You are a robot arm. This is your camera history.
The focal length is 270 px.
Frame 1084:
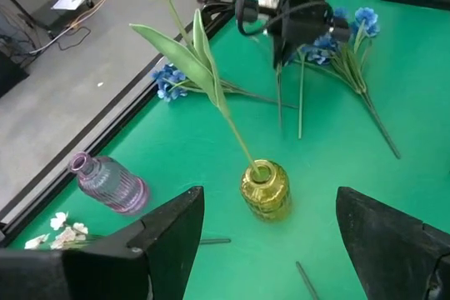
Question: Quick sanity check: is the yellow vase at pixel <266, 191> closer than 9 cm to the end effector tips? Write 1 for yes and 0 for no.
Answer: 0

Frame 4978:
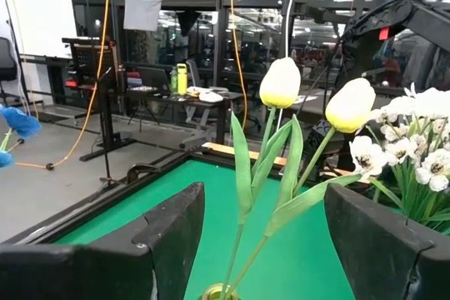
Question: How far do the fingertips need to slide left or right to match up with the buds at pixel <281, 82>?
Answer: 2.8 cm right

